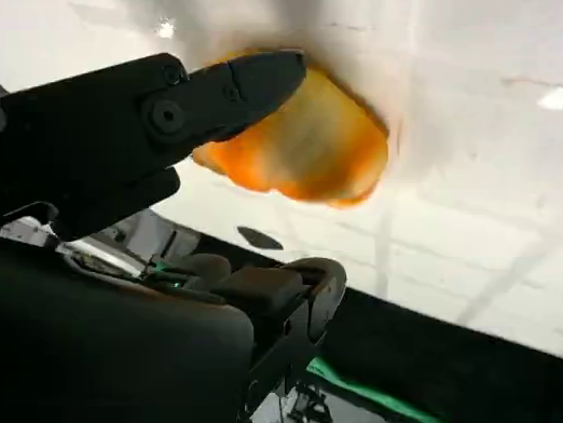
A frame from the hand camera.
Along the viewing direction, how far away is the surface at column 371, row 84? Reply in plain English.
The depth is 16.3 cm.
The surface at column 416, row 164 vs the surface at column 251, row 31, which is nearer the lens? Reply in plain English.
Closer: the surface at column 251, row 31
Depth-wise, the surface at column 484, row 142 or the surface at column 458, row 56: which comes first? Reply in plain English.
the surface at column 458, row 56
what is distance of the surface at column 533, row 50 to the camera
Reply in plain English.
The surface at column 533, row 50 sits about 12.2 cm away.
